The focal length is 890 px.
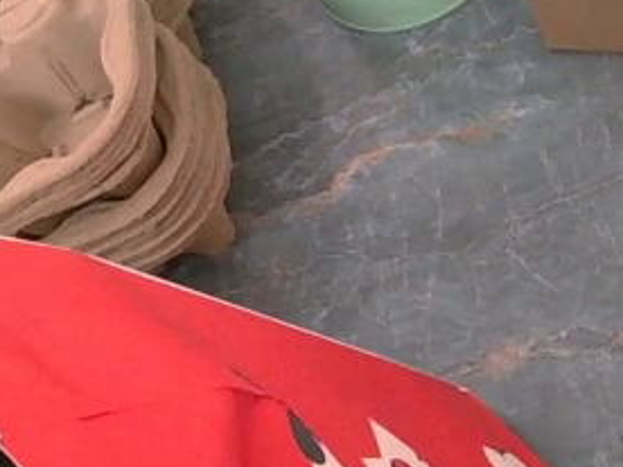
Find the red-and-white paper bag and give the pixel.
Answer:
[208,416]

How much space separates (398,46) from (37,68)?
0.16 meters

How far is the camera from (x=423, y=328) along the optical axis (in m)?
0.36

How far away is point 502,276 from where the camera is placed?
355 millimetres

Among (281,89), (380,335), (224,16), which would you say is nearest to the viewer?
(380,335)

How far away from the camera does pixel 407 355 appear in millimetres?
360

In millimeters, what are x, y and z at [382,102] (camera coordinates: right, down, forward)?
(31, -58, 410)

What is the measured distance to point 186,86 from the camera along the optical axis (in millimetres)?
360

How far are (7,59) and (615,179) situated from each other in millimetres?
257

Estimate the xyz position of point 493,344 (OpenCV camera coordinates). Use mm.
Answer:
(71, 44, 347)

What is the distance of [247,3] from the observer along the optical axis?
0.47m

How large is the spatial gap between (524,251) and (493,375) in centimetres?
5.1

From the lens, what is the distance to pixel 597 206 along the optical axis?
34.9cm

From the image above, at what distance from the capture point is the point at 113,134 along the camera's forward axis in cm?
31.5

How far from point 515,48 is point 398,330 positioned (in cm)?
13.0

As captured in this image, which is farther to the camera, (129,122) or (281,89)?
(281,89)

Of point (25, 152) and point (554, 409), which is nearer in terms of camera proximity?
point (554, 409)

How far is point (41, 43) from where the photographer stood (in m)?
0.38
